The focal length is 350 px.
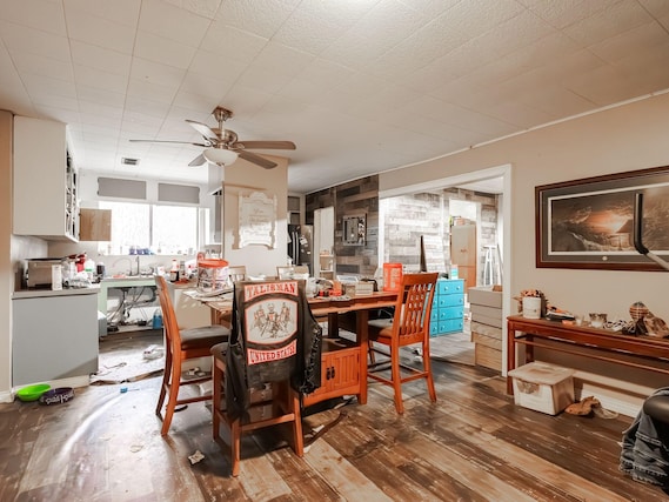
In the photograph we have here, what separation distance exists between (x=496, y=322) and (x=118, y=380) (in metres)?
3.87

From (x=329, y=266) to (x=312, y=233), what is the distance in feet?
3.11

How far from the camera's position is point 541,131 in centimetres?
338

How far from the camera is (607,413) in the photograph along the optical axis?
2.80m

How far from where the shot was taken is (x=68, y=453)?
2.16 meters

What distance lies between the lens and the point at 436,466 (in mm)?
2077

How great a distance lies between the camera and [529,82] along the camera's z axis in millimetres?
2546

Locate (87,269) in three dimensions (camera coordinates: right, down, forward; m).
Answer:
(-3.30, 0.25, 4.67)

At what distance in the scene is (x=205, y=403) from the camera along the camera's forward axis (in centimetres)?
291

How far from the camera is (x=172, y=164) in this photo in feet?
16.2

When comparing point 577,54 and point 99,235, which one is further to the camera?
point 99,235

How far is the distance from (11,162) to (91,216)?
1.61m

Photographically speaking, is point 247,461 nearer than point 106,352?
Yes

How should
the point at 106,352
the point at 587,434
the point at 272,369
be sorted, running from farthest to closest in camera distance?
the point at 106,352, the point at 587,434, the point at 272,369

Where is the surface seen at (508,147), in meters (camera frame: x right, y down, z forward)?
(1.78, -1.06, 3.65)

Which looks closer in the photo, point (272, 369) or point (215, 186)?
point (272, 369)

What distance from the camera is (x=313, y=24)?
189 centimetres

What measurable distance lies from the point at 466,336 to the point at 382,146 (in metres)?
3.16

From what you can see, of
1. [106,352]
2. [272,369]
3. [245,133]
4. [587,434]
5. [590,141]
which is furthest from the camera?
[106,352]

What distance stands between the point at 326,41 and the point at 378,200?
11.3 ft

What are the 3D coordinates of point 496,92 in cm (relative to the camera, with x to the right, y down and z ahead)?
(122, -120, 269)

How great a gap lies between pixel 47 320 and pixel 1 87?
192 centimetres

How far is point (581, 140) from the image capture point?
3101 mm
